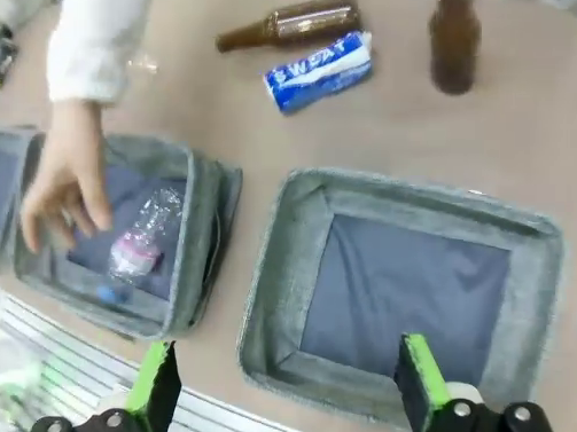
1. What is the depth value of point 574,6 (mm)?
424 mm
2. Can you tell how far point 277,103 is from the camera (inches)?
18.6 in
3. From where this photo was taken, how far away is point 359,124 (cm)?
47.6 cm
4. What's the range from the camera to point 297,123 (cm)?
49.9 cm
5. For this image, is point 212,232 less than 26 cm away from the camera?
No
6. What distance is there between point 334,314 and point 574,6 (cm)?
53.1 cm
